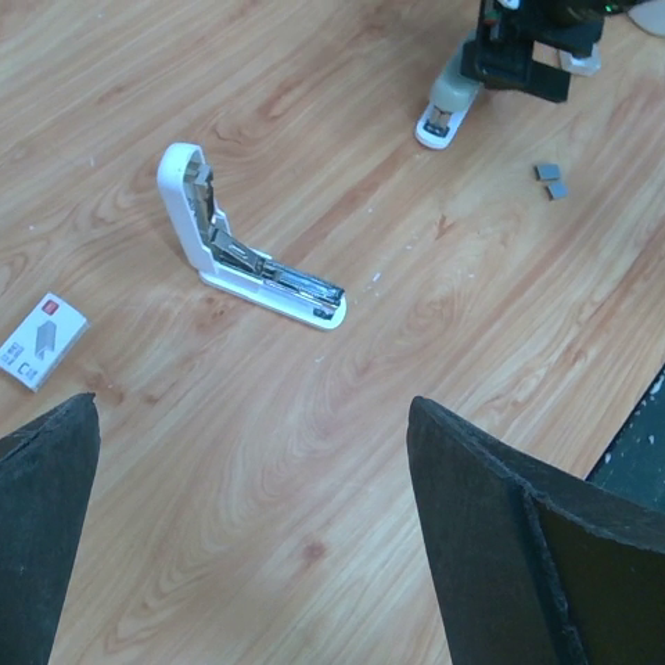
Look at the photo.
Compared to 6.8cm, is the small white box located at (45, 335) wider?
No
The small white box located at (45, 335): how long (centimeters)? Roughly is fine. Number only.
5
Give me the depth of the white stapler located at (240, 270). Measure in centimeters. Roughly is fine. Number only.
39
